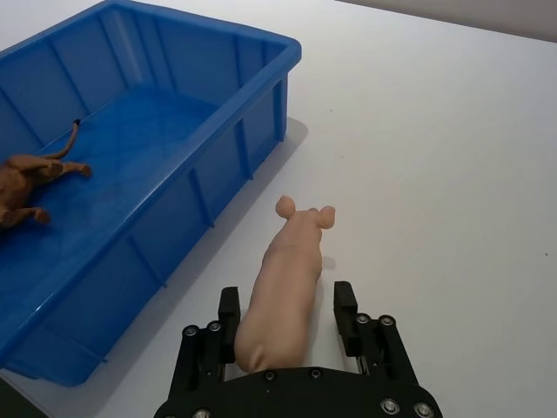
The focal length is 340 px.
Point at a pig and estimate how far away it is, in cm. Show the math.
Position in the image: (287, 269)
Endpoints: (255, 281), (314, 295)
Apparent size = √((314 − 255)² + (295 − 281)²) = 61 px
Physical size ≈ 2.9 cm
Depth = focal length × physical size ÷ apparent size = 340 × 2.9 ÷ 61 = 16.2 cm
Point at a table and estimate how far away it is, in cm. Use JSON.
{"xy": [434, 174], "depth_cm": 24.9}
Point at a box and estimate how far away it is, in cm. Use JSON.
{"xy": [251, 131], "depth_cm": 22.1}
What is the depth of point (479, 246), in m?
0.21
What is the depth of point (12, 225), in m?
0.22
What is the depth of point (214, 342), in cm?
13.8
